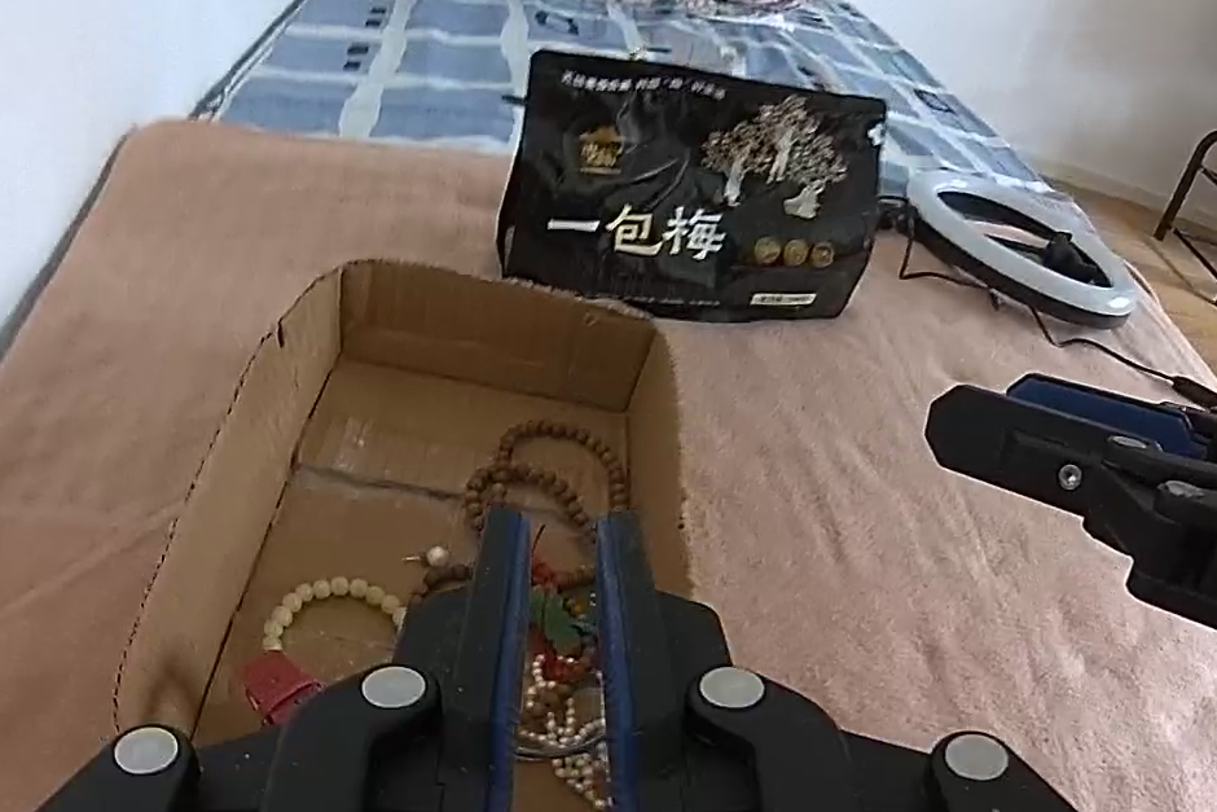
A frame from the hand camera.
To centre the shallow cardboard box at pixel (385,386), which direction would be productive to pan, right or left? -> left
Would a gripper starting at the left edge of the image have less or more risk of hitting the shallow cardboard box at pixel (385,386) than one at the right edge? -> more
